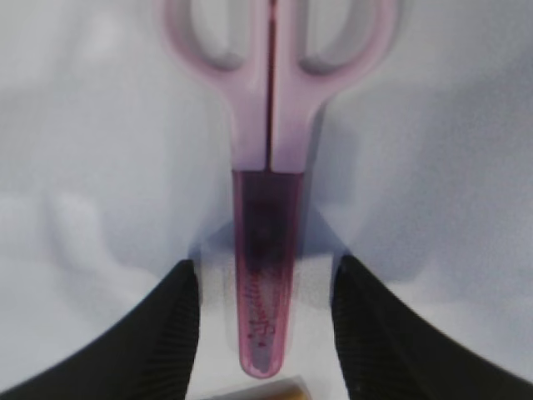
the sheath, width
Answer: Around 1.6 centimeters across.
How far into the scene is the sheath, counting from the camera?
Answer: It's about 11.2 centimeters away.
